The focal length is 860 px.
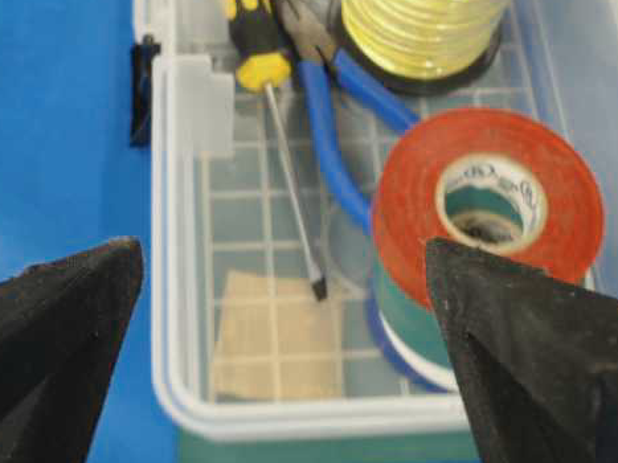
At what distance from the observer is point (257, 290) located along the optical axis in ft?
1.133

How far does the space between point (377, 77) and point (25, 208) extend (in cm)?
16.1

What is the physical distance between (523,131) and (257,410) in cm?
13.0

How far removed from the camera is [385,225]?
0.902 ft

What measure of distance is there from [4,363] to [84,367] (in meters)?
0.031

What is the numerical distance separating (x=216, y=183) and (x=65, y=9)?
0.114 meters

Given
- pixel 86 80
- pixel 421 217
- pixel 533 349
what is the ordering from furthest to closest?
pixel 86 80, pixel 421 217, pixel 533 349

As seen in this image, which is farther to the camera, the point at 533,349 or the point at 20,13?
the point at 20,13

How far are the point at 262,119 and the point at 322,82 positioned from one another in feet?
0.101

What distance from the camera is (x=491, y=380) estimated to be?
132 millimetres

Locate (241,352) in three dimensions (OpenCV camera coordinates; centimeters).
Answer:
(-2.6, 4.7, 33.5)

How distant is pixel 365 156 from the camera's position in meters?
0.375

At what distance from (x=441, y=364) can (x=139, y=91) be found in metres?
0.175

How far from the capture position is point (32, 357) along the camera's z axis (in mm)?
111

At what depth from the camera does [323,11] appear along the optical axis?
1.322 ft

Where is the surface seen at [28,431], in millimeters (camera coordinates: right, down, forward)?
(-39, 28, 120)

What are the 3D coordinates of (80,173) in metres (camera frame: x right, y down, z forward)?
(-0.097, -0.024, 0.361)

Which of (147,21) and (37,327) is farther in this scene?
(147,21)

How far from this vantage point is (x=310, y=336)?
13.35 inches

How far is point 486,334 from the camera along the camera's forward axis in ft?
0.415

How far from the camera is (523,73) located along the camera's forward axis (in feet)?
1.307

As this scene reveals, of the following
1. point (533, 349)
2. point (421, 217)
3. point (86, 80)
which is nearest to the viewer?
point (533, 349)

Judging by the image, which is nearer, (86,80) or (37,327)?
(37,327)
